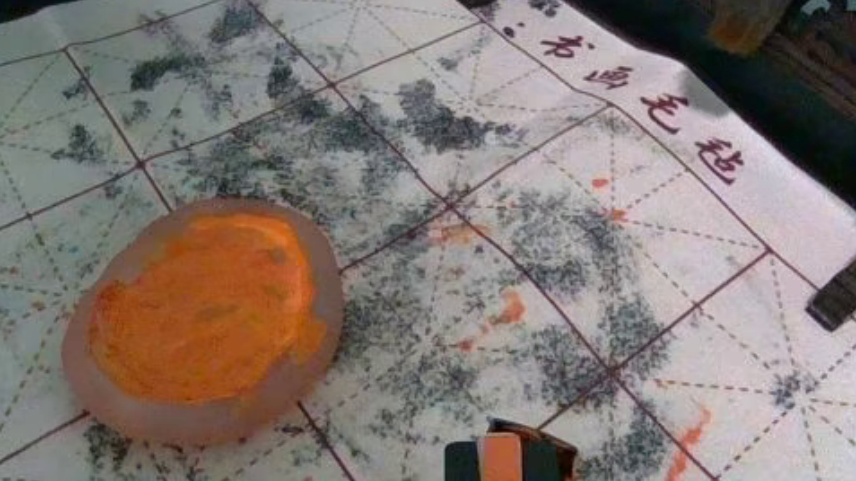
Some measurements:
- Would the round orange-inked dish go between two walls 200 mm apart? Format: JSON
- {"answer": true}
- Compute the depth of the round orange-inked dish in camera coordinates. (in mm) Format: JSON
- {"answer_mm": 250}
